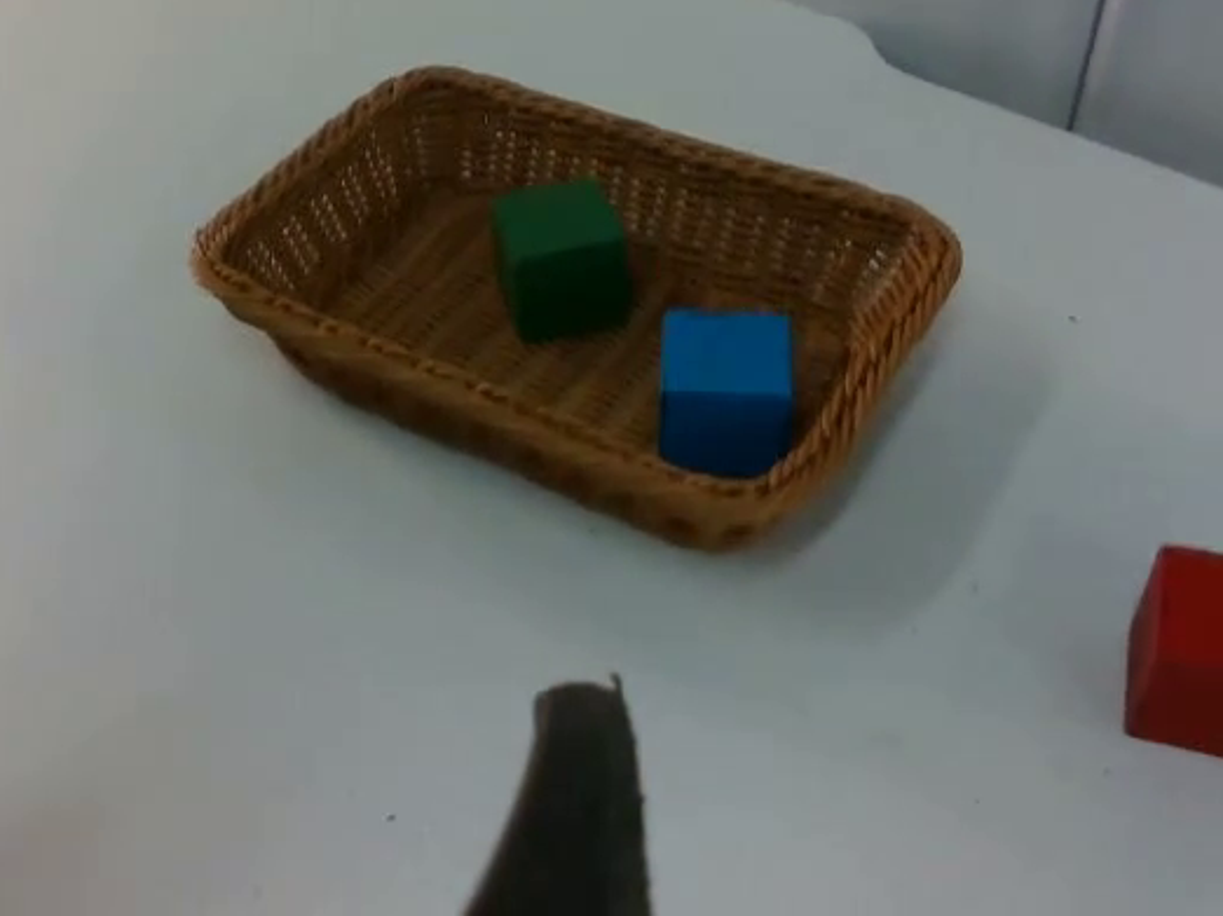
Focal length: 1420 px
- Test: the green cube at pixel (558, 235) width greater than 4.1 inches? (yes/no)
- No
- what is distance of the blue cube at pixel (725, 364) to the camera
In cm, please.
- Roughly 54.9 centimetres
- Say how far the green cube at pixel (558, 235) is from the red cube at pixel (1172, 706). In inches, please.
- Roughly 11.6 inches
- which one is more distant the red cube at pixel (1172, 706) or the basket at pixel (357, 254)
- The basket
